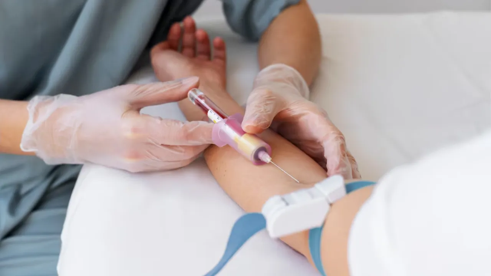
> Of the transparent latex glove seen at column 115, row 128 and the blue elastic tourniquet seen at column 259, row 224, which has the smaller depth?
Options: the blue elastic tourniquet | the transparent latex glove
the blue elastic tourniquet
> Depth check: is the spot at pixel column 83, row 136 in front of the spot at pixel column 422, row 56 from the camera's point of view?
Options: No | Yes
Yes
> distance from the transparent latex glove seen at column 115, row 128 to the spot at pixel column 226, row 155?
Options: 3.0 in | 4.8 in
4.8 in
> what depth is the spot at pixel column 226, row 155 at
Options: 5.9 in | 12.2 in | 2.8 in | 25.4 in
25.4 in
